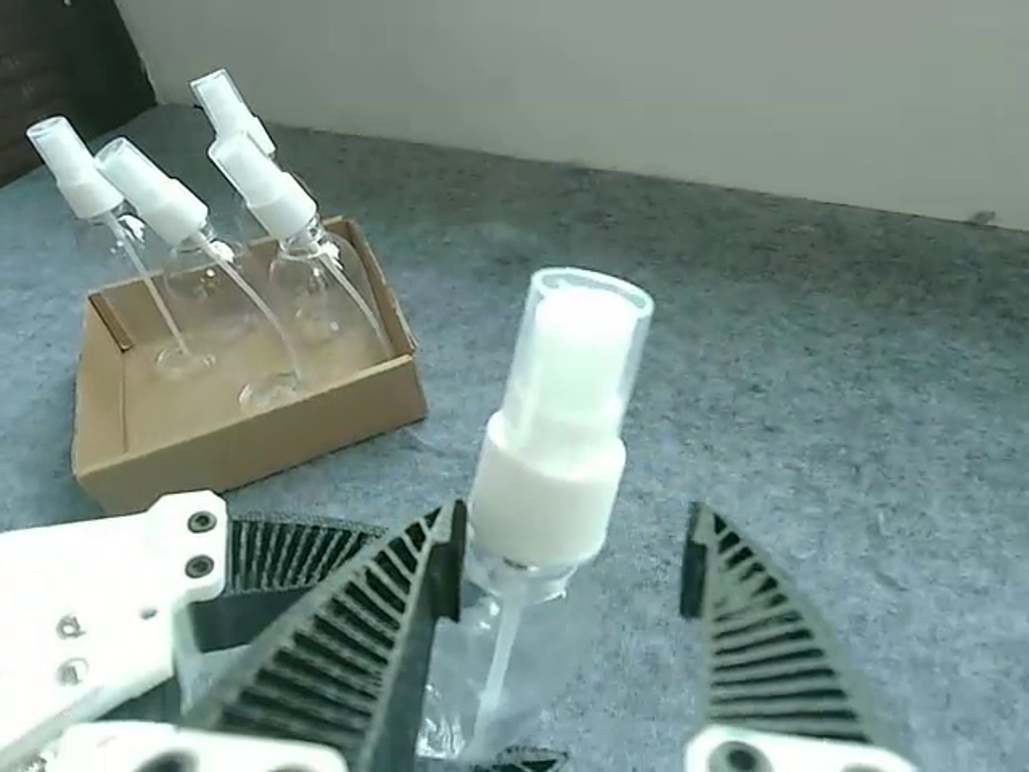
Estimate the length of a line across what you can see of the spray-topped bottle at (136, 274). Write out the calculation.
Physical size ≈ 14.8 cm
Edge pixels: (37, 124), (200, 369)
Apparent size = √((200 − 37)² + (369 − 124)²) = 294 px
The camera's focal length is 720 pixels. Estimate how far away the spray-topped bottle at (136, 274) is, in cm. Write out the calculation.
Depth = focal length × physical size / apparent size = 720 × 14.8 / 294 = 36.2 cm
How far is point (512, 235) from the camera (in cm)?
47.7
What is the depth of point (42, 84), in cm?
64.4
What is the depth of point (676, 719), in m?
0.25
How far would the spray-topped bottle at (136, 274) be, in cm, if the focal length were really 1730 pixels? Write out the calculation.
Depth = focal length × physical size / apparent size = 1730 × 14.8 / 294 = 87.1 cm
